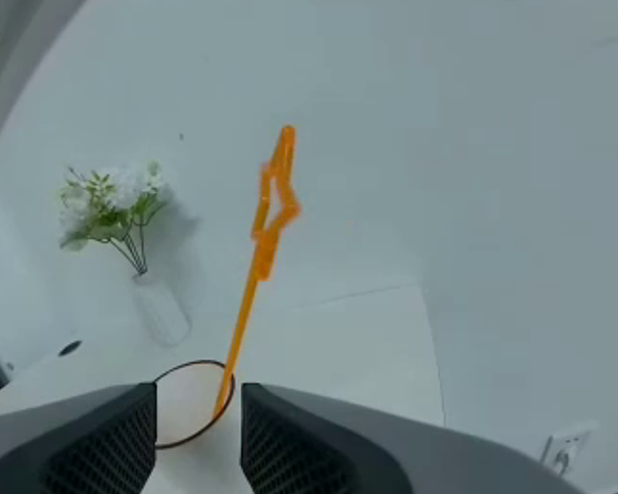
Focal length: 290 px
[request] What's the straight distance from point [328, 85] over to point [343, 330] (mm)?
[reply] 262
[request] How much further away from here is point [67, 131] than point [418, 50] (mm)?
[reply] 88
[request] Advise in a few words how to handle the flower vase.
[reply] Keep it upright and avoid bumping it.
[request] In three-dimensional space, how far apart are point [192, 138] and the point at [176, 380] (mm)?
[reply] 292
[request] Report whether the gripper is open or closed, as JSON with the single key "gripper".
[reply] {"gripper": "open"}
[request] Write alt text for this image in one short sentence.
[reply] A wrist camera view of an orange stick standing in a round white container on a white table, with a vase of white flowers nearby.
